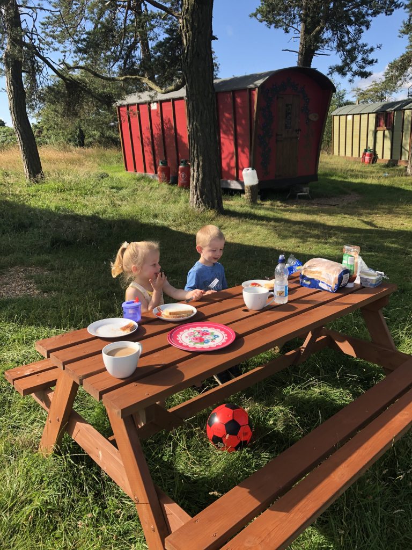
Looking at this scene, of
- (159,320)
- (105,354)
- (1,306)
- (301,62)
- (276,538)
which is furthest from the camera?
(301,62)

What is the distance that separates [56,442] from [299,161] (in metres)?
11.5

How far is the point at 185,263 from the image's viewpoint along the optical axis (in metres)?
5.94

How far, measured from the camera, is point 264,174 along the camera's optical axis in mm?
11508

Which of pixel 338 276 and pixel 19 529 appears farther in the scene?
pixel 338 276

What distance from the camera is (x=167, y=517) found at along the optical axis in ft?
5.52

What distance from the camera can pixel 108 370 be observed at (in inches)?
69.1

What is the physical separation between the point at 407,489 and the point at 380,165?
57.4 feet

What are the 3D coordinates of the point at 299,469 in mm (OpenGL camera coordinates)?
(407, -847, -1802)

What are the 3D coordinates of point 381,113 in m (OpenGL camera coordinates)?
(7.63, 7.03, -17.92)

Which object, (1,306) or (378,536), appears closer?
(378,536)

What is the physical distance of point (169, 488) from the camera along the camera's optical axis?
2271 millimetres

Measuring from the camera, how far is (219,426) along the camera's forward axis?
8.20 feet

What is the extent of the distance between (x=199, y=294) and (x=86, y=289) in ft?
8.60

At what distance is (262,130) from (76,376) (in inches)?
409

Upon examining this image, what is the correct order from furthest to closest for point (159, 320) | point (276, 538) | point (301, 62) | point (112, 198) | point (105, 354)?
1. point (301, 62)
2. point (112, 198)
3. point (159, 320)
4. point (105, 354)
5. point (276, 538)

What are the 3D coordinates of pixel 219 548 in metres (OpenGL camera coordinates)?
(0.05, -0.95, -1.43)

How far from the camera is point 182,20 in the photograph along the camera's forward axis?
8.10 metres

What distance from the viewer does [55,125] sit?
2356cm

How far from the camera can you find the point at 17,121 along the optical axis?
1212 cm

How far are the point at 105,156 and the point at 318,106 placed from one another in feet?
33.6

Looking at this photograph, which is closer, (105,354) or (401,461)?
(105,354)

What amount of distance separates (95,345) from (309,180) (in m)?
11.7
